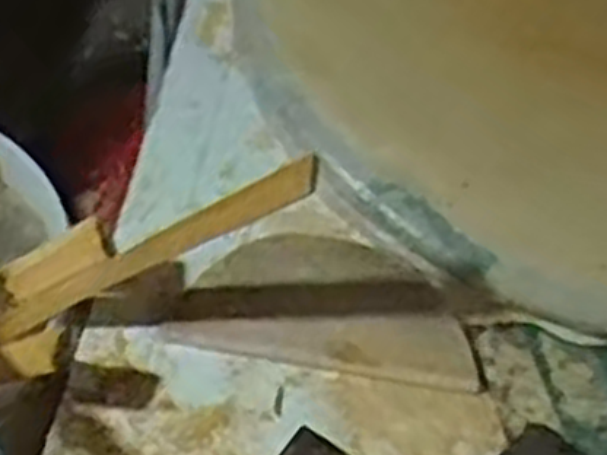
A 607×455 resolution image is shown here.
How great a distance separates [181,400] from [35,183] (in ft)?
0.683

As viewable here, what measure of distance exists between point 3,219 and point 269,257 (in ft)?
0.677

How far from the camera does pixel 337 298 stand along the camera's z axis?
840mm

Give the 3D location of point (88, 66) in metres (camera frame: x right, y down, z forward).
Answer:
(-0.328, -0.247, 1.750)

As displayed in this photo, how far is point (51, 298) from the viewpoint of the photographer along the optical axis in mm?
768

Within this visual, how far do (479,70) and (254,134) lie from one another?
0.177 metres

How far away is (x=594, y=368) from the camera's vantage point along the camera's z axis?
82.5 centimetres

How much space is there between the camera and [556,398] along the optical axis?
2.649 feet

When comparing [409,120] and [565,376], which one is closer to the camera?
[565,376]

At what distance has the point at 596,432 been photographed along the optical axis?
0.795 m

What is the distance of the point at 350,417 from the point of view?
2.566 feet

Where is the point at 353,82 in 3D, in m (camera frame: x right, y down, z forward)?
(0.038, -0.113, 0.923)

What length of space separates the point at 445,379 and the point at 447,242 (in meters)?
0.098

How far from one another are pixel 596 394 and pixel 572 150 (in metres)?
0.189

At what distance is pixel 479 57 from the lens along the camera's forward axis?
0.895 m

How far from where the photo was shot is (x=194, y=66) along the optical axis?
947mm

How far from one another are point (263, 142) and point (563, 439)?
318 mm

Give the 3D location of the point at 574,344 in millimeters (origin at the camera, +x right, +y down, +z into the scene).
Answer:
(184, 82, 831)

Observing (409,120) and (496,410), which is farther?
(409,120)

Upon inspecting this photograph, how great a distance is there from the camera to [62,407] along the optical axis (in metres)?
0.761

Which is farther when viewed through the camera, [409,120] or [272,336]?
[409,120]
